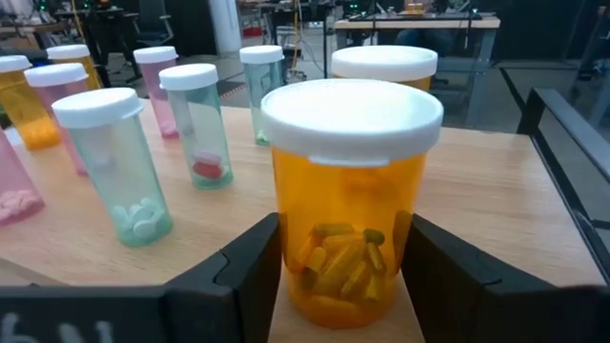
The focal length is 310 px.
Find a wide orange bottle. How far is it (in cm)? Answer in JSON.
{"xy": [353, 138], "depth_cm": 6.8}
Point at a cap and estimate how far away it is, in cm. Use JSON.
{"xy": [91, 109], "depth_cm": 10.4}
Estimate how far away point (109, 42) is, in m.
4.288
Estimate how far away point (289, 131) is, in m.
0.072
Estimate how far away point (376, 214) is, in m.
0.081
